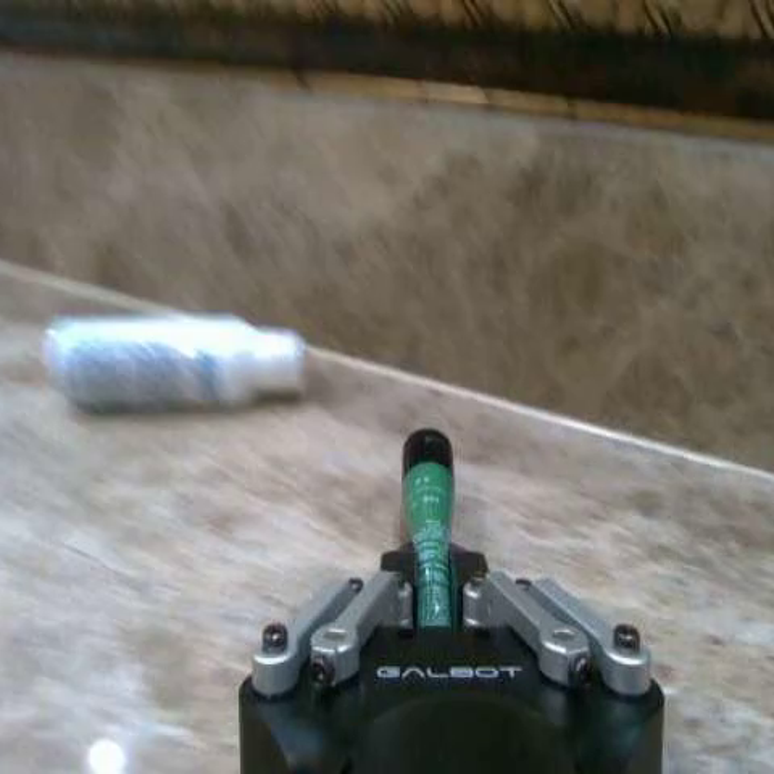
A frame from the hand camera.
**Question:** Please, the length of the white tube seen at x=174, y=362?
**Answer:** 14.5 centimeters

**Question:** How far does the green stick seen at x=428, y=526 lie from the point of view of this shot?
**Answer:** 20.8 centimeters

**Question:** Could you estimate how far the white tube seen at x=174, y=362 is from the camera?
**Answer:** 29.2 centimeters

